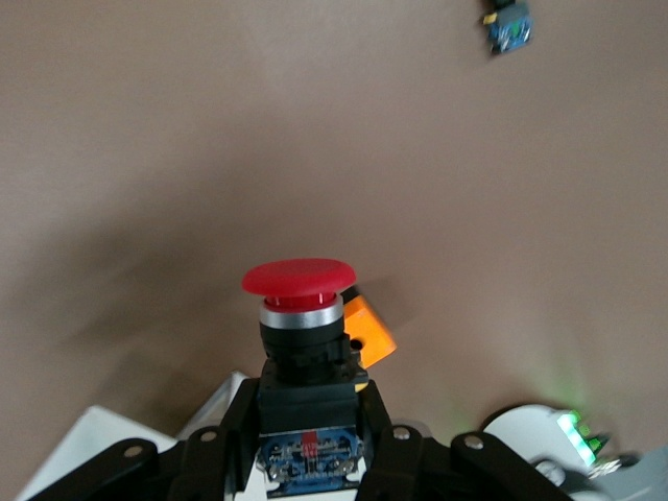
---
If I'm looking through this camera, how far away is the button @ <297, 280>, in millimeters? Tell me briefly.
About 129 millimeters.
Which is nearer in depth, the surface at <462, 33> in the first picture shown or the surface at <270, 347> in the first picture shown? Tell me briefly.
Closer: the surface at <270, 347> in the first picture shown
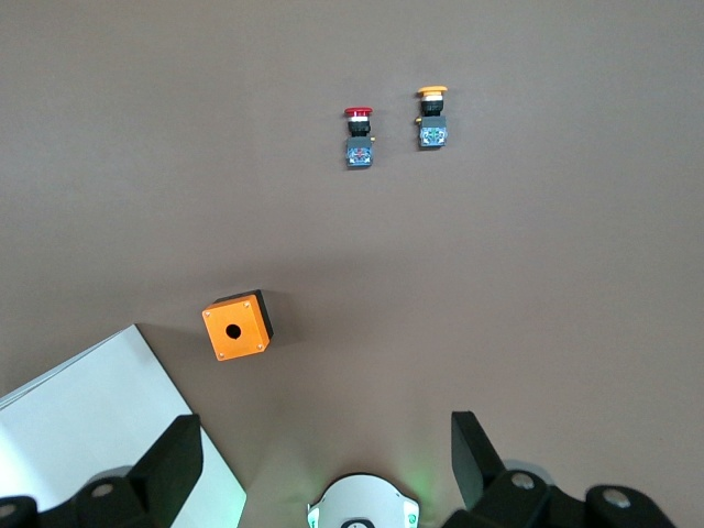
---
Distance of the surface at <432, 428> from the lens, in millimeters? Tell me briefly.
Approximately 684 millimeters.
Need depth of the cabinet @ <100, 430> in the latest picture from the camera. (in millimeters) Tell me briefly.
Close to 500 millimeters.
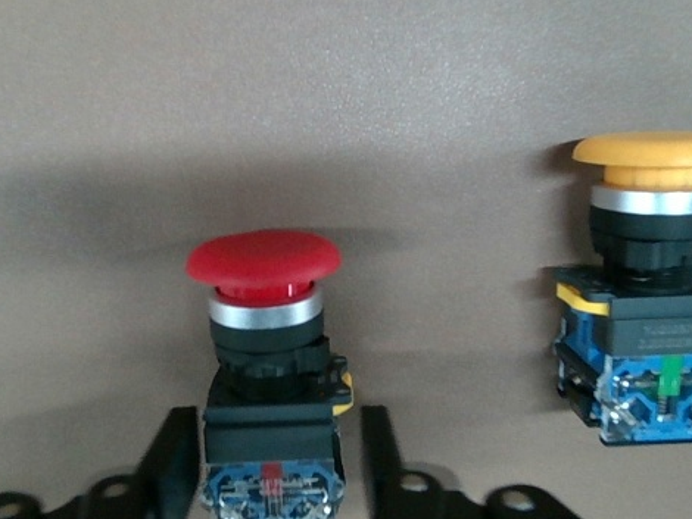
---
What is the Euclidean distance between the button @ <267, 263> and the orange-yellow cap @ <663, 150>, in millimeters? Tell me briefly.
I get 95 millimeters.
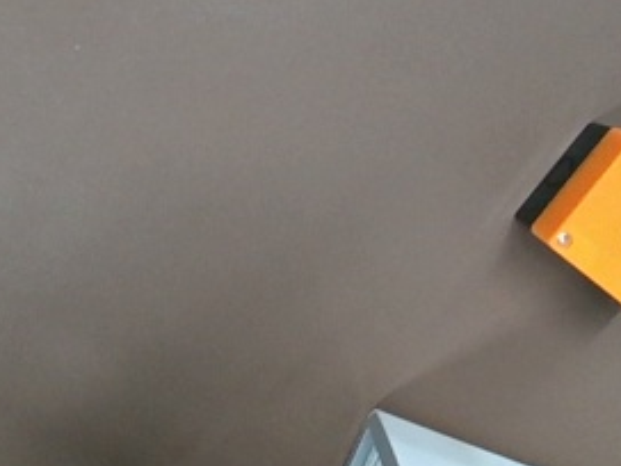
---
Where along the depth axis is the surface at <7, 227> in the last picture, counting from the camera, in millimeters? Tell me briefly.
About 487 millimeters.
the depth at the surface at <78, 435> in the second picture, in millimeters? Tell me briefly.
About 470 millimeters.
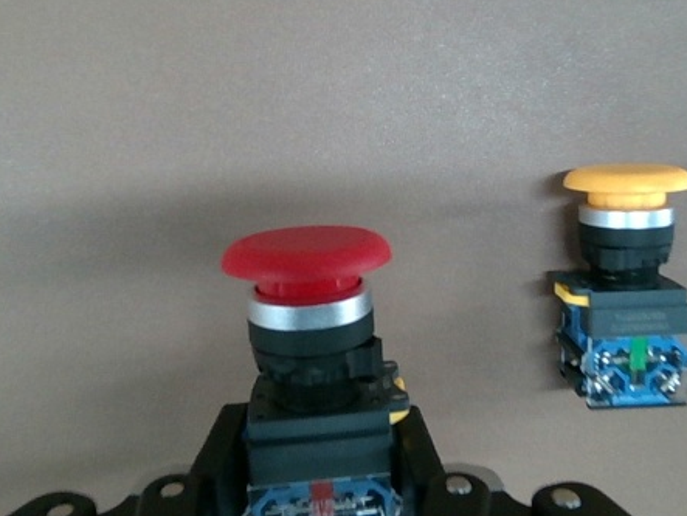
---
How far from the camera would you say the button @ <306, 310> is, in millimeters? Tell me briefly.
Around 131 millimeters.
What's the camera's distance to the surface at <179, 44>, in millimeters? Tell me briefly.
Estimated at 203 millimeters.
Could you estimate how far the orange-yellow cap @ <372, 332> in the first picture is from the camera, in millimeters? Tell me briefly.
Close to 493 millimeters.
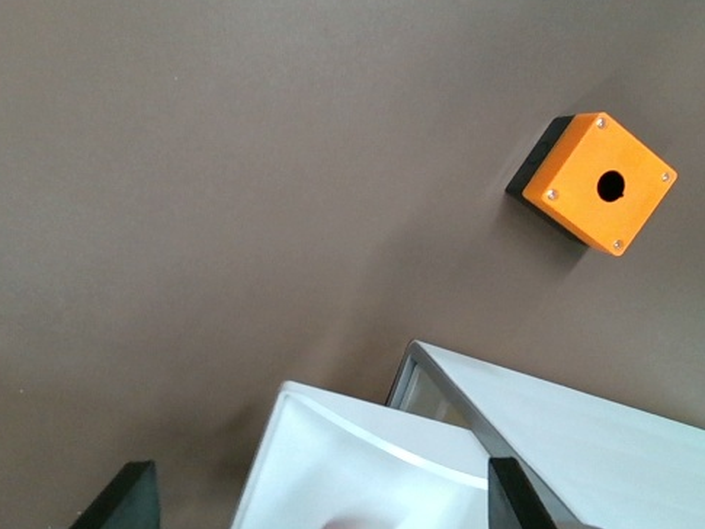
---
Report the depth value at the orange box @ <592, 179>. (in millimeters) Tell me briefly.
383 millimeters.
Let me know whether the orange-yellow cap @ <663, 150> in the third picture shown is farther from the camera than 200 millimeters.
No
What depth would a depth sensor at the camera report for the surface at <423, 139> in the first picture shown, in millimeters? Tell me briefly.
That's 466 millimeters.
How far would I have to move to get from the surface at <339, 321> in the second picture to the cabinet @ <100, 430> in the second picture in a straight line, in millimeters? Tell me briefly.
Roughly 335 millimeters.
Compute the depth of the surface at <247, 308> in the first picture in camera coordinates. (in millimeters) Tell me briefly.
It's about 530 millimeters away.
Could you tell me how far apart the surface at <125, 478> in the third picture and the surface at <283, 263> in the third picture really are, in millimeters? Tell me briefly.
About 56 millimeters.
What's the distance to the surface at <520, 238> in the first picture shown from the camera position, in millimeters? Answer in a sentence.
The camera is 530 millimeters from the surface at <520, 238> in the first picture shown.
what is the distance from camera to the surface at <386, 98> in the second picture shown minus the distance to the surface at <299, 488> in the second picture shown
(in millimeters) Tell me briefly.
About -130 millimeters.
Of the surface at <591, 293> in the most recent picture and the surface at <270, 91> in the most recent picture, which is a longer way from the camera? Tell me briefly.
That's the surface at <591, 293> in the most recent picture.
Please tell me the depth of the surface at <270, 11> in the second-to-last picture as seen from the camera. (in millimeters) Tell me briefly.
It's roughly 200 millimeters from the lens.
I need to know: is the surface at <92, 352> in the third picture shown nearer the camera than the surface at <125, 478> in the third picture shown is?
No
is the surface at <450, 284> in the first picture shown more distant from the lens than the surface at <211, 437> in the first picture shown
Yes
